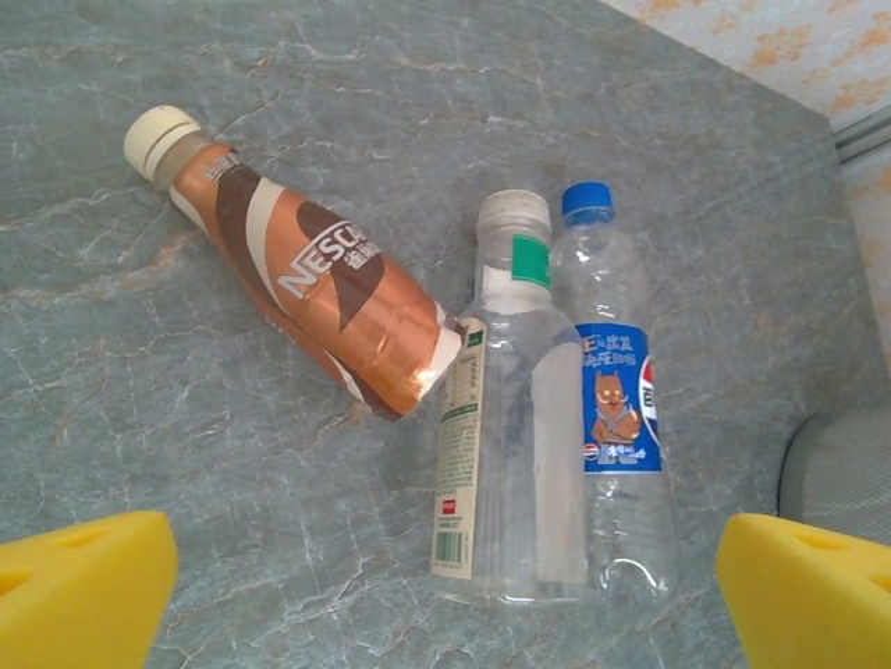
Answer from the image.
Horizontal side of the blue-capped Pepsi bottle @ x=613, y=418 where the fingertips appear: left
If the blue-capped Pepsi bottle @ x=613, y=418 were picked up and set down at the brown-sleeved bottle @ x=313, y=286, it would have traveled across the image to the left.
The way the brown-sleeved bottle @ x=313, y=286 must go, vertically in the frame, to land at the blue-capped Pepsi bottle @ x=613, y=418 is down.
